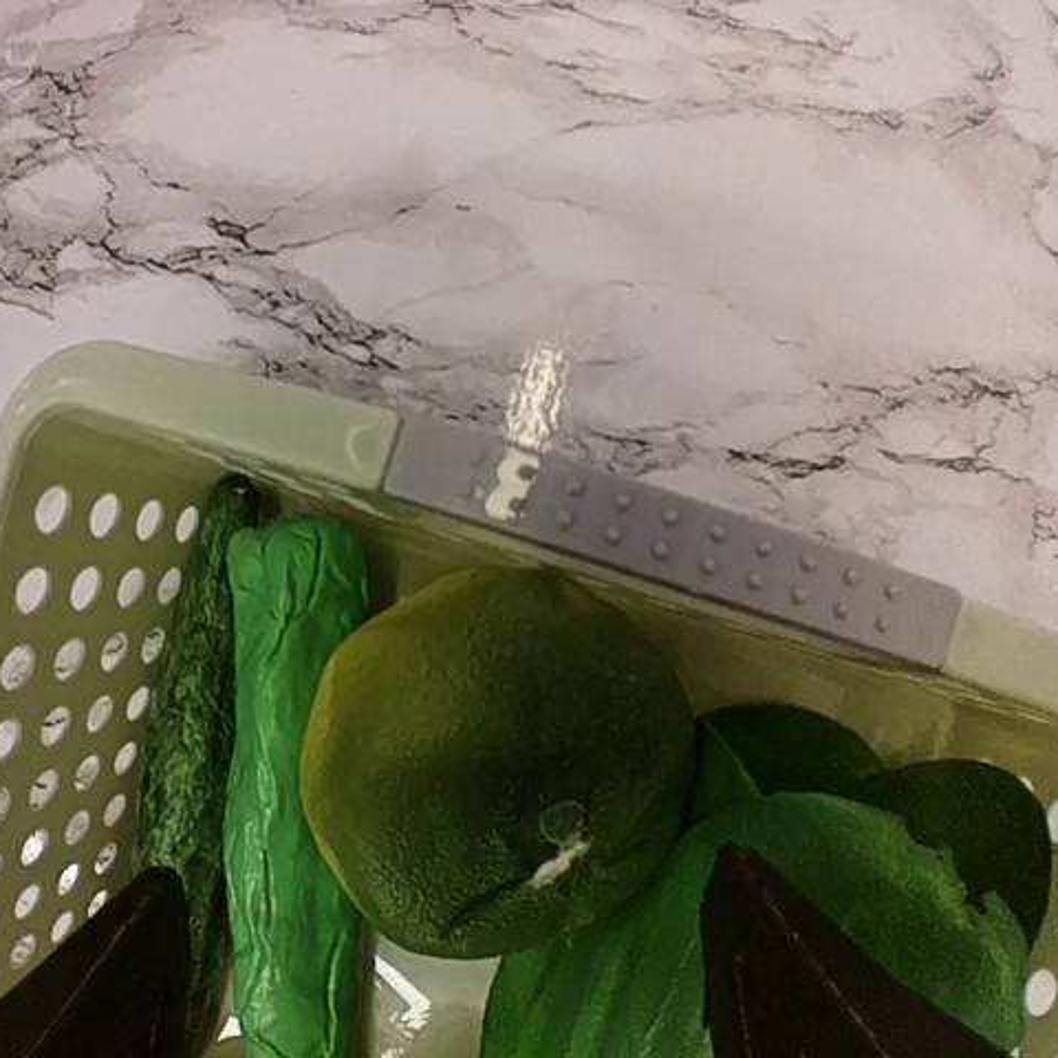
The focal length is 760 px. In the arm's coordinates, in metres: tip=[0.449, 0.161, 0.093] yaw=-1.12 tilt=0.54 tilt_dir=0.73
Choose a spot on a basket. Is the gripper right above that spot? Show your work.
Basket: at (133, 402)
Spot straight below the gripper: (458, 858)
Error right in the image ≈ -0.044 m
Error up in the image ≈ 0.070 m
Image right, in the arm's axes = (cos(yaw), sin(yaw)) = (cos(-1.12), sin(-1.12)) = (0.436, -0.900)
Image up, in the arm's axes = (-sin(yaw), cos(yaw)) = (0.900, 0.436)
Move = error right × image right + error up × image up = -0.044 × (0.436, -0.900) + 0.070 × (0.900, 0.436) = (0.044, 0.070) m
New position = tip + move = (0.449, 0.161) + (0.044, 0.070) = (0.493, 0.231) m
Distance to move = √(0.044² + 0.070²) = 0.083 m
Lined up (within 0.02 m)? 0.083 ≥ 0.02, so no
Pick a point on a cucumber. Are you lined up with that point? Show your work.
Cucumber: at (192, 704)
Spot straight below the gripper: (458, 858)
Error right in the image ≈ -0.063 m
Error up in the image ≈ 0.017 m
Image right, in the arm's axes = (cos(yaw), sin(yaw)) = (cos(-1.12), sin(-1.12)) = (0.436, -0.900)
Image up, in the arm's axes = (-sin(yaw), cos(yaw)) = (0.900, 0.436)
Move = error right × image right + error up × image up = -0.063 × (0.436, -0.900) + 0.017 × (0.900, 0.436) = (-0.012, 0.064) m
New position = tip + move = (0.449, 0.161) + (-0.012, 0.064) = (0.437, 0.225) m
Distance to move = √((-0.012)² + 0.064²) = 0.065 m
Lined up (within 0.02 m)? 0.065 ≥ 0.02, so no
